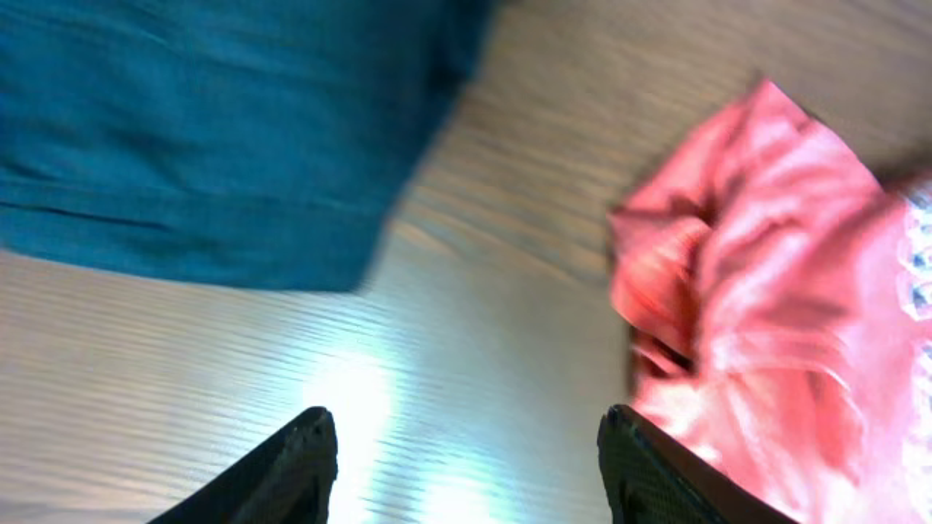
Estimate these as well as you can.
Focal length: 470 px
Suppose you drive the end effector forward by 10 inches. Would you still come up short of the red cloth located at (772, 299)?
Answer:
no
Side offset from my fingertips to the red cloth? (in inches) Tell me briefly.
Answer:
6.4 inches to the right.
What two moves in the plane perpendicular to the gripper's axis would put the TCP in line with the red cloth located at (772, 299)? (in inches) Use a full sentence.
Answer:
Move the gripper 6.4 inches to the right and 2.2 inches down.
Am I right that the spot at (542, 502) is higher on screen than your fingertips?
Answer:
No.
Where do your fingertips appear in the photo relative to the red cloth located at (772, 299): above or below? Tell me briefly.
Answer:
The fingertips appear below the red cloth located at (772, 299) in the photo.
